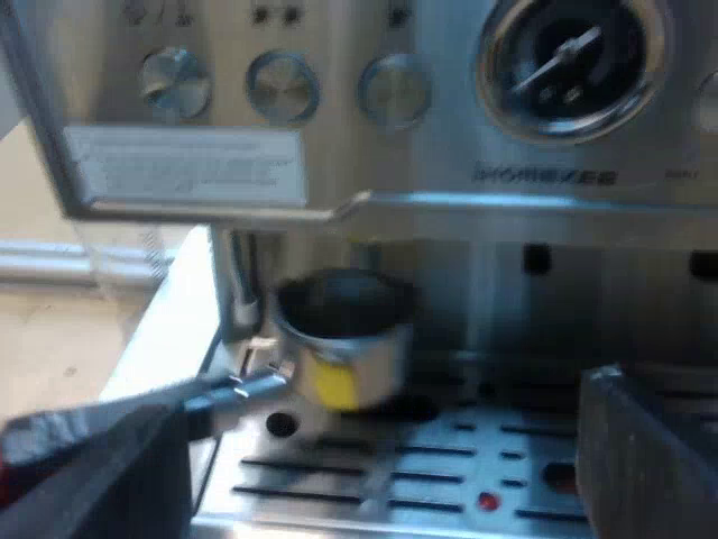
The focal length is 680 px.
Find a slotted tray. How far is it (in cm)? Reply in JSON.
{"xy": [471, 460], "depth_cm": 35.2}
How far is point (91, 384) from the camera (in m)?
0.471
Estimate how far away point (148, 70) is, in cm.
18.7
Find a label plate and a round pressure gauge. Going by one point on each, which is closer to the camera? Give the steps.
Label plate: pixel (185, 163), depth ≈ 20.7 cm
Round pressure gauge: pixel (567, 56), depth ≈ 17.4 cm
Depths: 17.4 < 20.7
Answer: round pressure gauge
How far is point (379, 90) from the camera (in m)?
0.185
